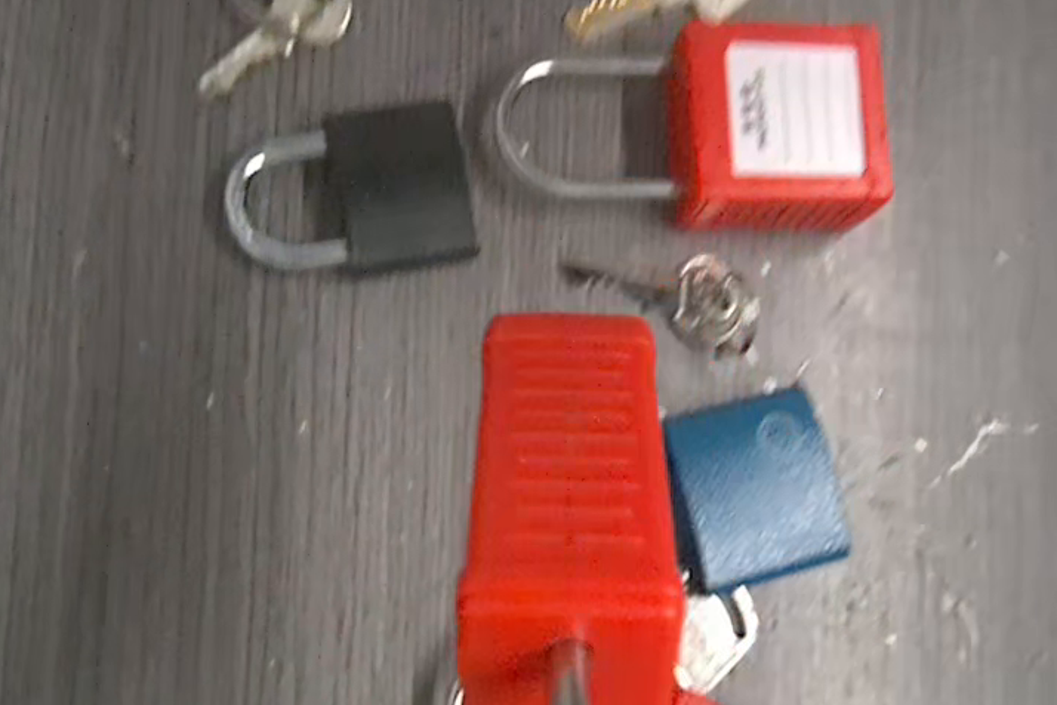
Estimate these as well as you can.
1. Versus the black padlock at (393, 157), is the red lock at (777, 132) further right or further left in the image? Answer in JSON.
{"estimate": "right"}
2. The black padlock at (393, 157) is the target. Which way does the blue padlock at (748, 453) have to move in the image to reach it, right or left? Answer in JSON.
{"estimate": "left"}
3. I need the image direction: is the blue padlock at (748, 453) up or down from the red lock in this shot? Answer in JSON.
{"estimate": "down"}
